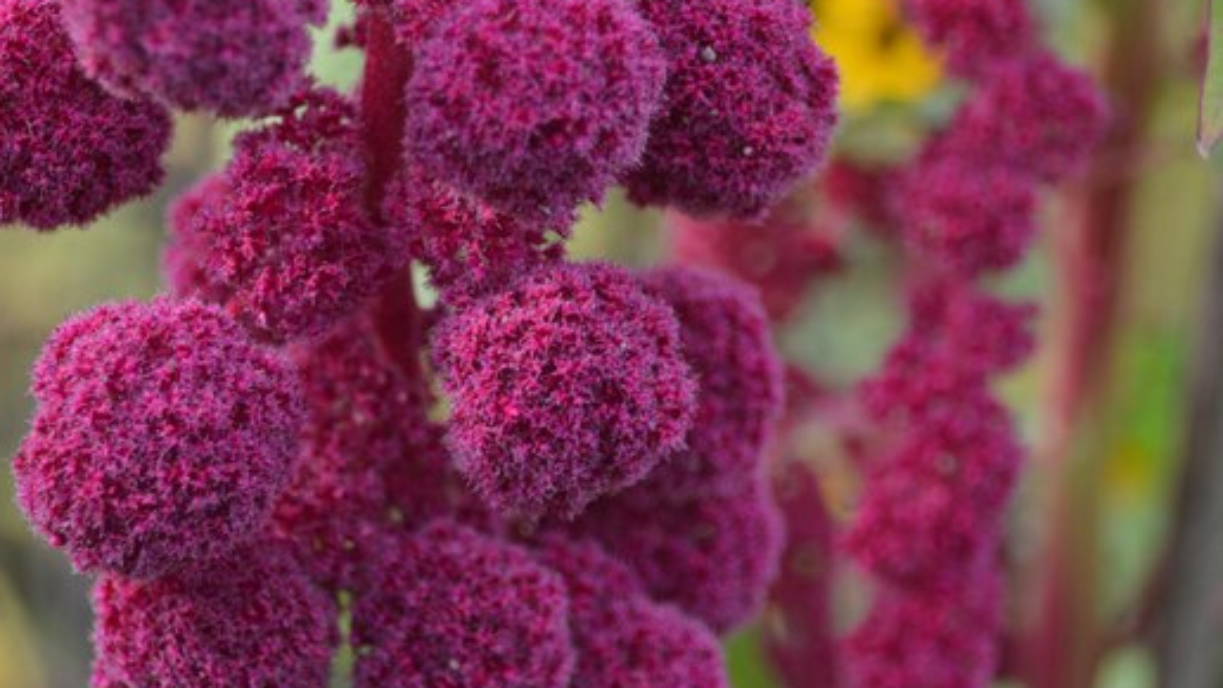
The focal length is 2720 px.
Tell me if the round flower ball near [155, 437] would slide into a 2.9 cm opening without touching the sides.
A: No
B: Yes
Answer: A
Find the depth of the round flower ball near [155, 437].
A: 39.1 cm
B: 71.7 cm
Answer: A
